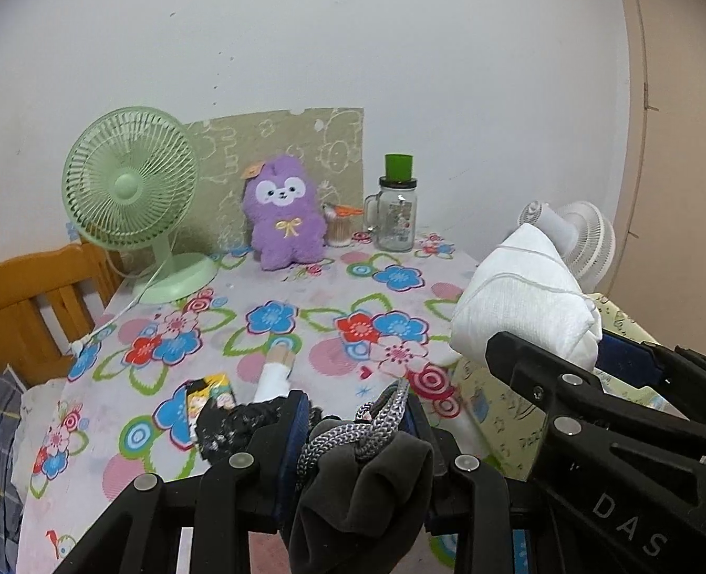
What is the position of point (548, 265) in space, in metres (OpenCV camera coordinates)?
(0.087, -0.011, 0.126)

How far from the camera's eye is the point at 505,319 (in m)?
0.117

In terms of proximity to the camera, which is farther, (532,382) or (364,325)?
(364,325)

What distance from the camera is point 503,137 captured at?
73.4cm

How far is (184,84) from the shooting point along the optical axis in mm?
480

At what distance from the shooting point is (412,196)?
589 mm

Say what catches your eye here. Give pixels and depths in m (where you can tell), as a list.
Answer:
- floral tablecloth (346, 285): 0.516 m
- wooden headboard (15, 301)

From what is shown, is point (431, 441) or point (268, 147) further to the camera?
point (268, 147)

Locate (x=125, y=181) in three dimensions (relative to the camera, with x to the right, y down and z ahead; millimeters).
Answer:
(-303, -150, 339)

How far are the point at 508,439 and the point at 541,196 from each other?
35.13 inches

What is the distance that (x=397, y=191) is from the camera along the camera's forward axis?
22.75 inches

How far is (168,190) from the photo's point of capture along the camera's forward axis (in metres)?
0.392

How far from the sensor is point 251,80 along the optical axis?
1.715 ft

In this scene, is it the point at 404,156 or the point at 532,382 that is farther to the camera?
the point at 404,156

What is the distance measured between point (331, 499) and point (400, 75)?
0.753 meters

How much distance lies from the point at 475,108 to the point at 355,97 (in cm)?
30.9

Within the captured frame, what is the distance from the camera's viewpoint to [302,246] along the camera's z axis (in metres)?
0.567

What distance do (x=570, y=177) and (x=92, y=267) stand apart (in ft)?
4.465
